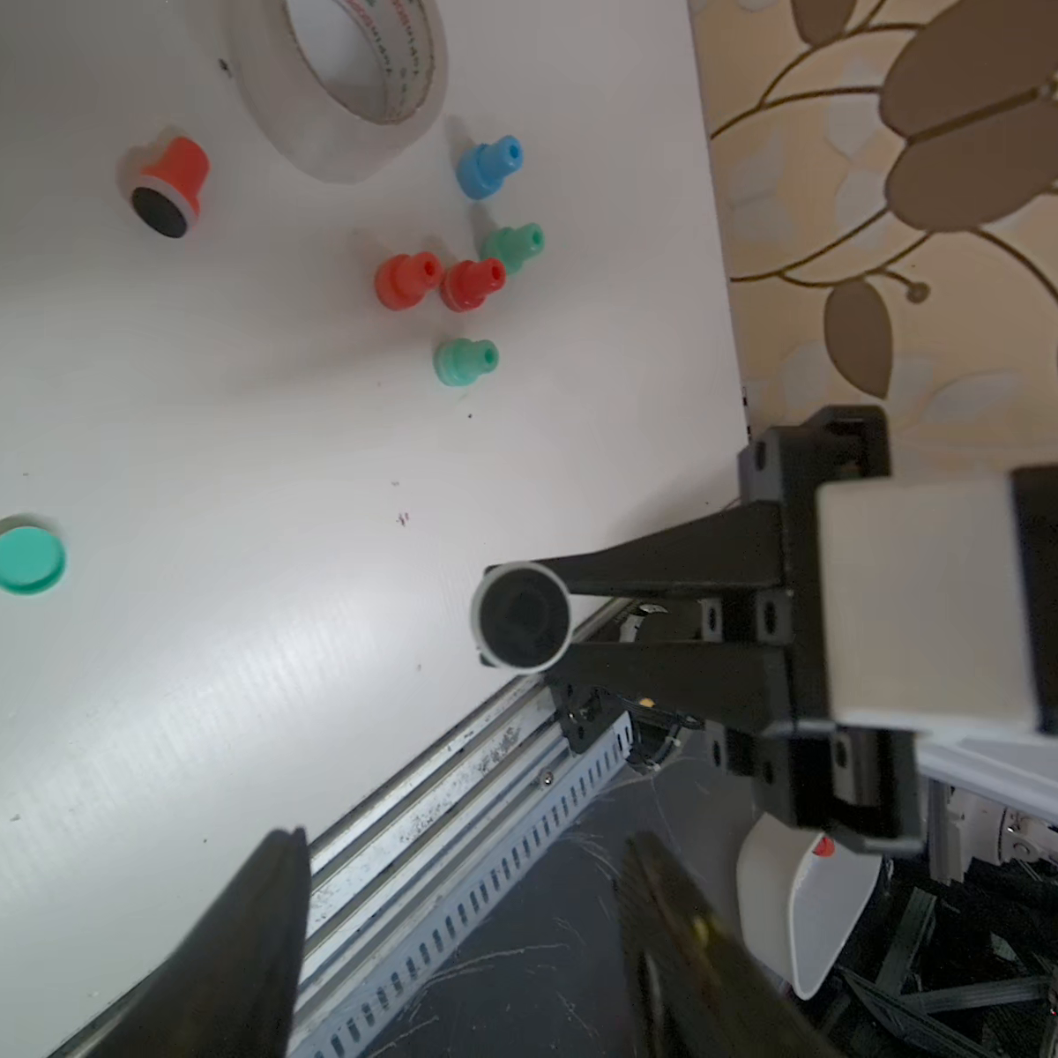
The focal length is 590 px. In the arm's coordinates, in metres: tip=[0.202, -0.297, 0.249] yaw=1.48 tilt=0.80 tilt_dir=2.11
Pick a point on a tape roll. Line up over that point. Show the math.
Tape roll: pixel (340, 137)
Going straight down, the gripper lands at: (142, 632)
Offset right in the picture ≈ 0.079 m
Offset up in the picture ≈ 0.217 m
Picture right, in the arm's axes = (cos(yaw), sin(yaw)) = (cos(1.48), sin(1.48)) = (0.091, 0.996)
Picture up, in the arm's axes = (-sin(yaw), cos(yaw)) = (-0.996, 0.091)
Move = offset right · picture right + offset up · picture up = 0.079 · (0.091, 0.996) + 0.217 · (-0.996, 0.091) = (-0.209, 0.098) m
Target = tip + move = (0.202, -0.297) + (-0.209, 0.098) = (-0.007, -0.199) m
Length of the move = √((-0.209)² + 0.098²) = 0.231 m
Lined up before the move (within 0.02 m)? 0.231 ≥ 0.02, so no
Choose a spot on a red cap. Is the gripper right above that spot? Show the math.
Red cap: pixel (406, 277)
Going straight down, the gripper lands at: (142, 632)
Offset right in the picture ≈ 0.124 m
Offset up in the picture ≈ 0.170 m
Picture right, in the arm's axes = (cos(yaw), sin(yaw)) = (cos(1.48), sin(1.48)) = (0.091, 0.996)
Picture up, in the arm's axes = (-sin(yaw), cos(yaw)) = (-0.996, 0.091)
Move = offset right · picture right + offset up · picture up = 0.124 · (0.091, 0.996) + 0.170 · (-0.996, 0.091) = (-0.158, 0.139) m
Target = tip + move = (0.202, -0.297) + (-0.158, 0.139) = (0.044, -0.158) m
Length of the move = √((-0.158)² + 0.139²) = 0.210 m
Lined up (within 0.02 m)? 0.210 ≥ 0.02, so no
